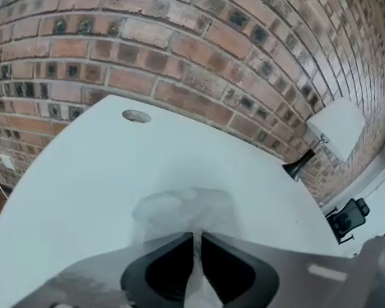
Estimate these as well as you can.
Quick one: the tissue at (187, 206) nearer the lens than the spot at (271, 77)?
Yes.
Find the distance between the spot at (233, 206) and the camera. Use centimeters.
That's 15.3cm.
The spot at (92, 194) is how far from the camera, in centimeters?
The depth is 9.3cm.
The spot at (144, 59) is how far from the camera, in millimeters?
Its depth is about 249mm.
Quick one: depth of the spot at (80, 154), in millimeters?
It's about 118mm away.
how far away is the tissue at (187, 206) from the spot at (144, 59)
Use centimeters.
roughly 32.2cm
